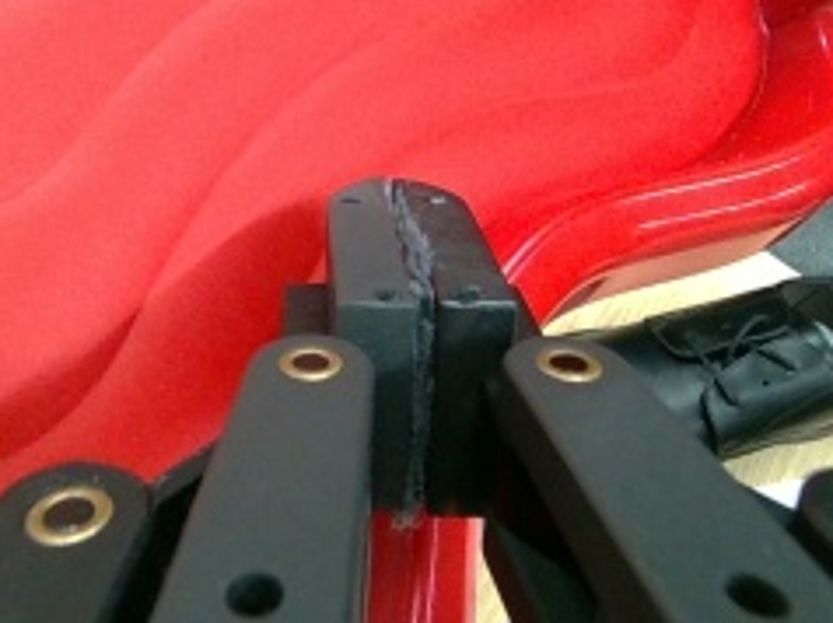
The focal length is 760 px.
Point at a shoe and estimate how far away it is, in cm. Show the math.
Location: (771, 365)
Edges: (746, 295), (782, 441)
Apparent size = sqrt((782 - 746)**2 + (441 - 295)**2) = 150 px
True size ~ 7.9 cm
Depth = focal length * true size / apparent size = 760 * 7.9 / 150 = 40.0 cm
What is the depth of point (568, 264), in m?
0.115
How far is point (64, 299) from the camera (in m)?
0.091
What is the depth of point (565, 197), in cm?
13.3
